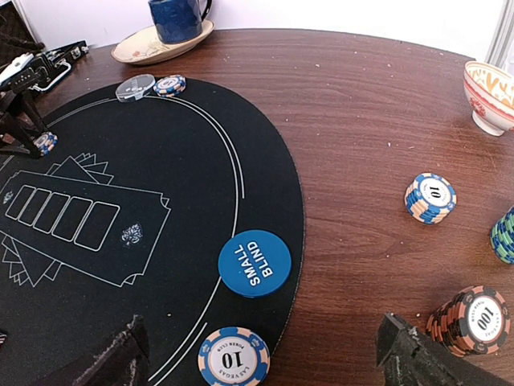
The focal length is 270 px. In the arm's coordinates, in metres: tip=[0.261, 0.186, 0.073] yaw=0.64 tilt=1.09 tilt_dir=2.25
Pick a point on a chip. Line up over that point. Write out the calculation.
Chip: pixel (234, 354)
Spot straight below the gripper: (274, 351)
Offset right in the picture: about -0.023 m
Offset up in the picture: about -0.002 m
Picture right, in the arm's axes = (cos(yaw), sin(yaw)) = (cos(0.64), sin(0.64)) = (0.802, 0.597)
Picture up, in the arm's axes = (-sin(yaw), cos(yaw)) = (-0.597, 0.802)
Move = offset right * picture right + offset up * picture up = -0.023 * (0.802, 0.597) + (-0.002) * (-0.597, 0.802) = (-0.017, -0.015) m
New position = tip + move = (0.261, 0.186) + (-0.017, -0.015) = (0.244, 0.171) m
Distance to move = sqrt((-0.017)^2 + (-0.015)^2) = 0.023 m
Lined up already (within 0.02 m)? 0.023 >= 0.02, so no
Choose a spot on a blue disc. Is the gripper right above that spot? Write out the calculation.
Blue disc: pixel (254, 263)
Spot straight below the gripper: (274, 351)
Offset right in the picture: about -0.013 m
Offset up in the picture: about 0.058 m
Picture right, in the arm's axes = (cos(yaw), sin(yaw)) = (cos(0.64), sin(0.64)) = (0.802, 0.597)
Picture up, in the arm's axes = (-sin(yaw), cos(yaw)) = (-0.597, 0.802)
Move = offset right * picture right + offset up * picture up = -0.013 * (0.802, 0.597) + 0.058 * (-0.597, 0.802) = (-0.045, 0.039) m
New position = tip + move = (0.261, 0.186) + (-0.045, 0.039) = (0.216, 0.225) m
Distance to move = sqrt((-0.045)^2 + 0.039^2) = 0.060 m
Lined up (within 0.02 m)? 0.060 >= 0.02, so no
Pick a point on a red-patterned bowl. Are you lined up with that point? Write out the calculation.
Red-patterned bowl: pixel (487, 84)
Spot straight below the gripper: (274, 351)
Offset right in the picture: about 0.301 m
Offset up in the picture: about 0.256 m
Picture right, in the arm's axes = (cos(yaw), sin(yaw)) = (cos(0.64), sin(0.64)) = (0.802, 0.597)
Picture up, in the arm's axes = (-sin(yaw), cos(yaw)) = (-0.597, 0.802)
Move = offset right * picture right + offset up * picture up = 0.301 * (0.802, 0.597) + 0.256 * (-0.597, 0.802) = (0.089, 0.385) m
New position = tip + move = (0.261, 0.186) + (0.089, 0.385) = (0.350, 0.571) m
Distance to move = sqrt(0.089^2 + 0.385^2) = 0.395 m
Lined up (within 0.02 m)? 0.395 >= 0.02, so no
